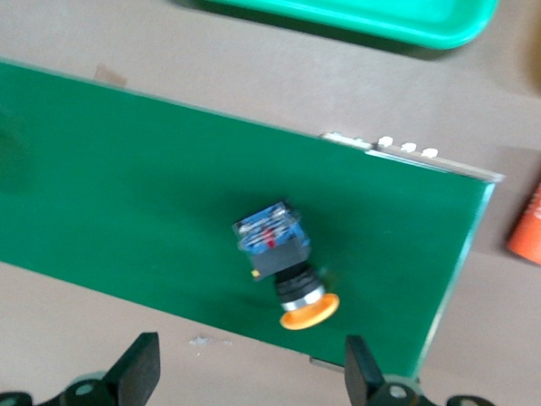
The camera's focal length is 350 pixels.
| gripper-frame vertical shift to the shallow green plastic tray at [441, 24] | 0.187 meters up |
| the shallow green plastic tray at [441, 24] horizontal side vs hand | Right |
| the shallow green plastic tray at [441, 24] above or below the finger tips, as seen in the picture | Above |
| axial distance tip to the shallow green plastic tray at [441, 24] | 0.105 meters |
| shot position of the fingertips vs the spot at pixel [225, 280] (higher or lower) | Lower |
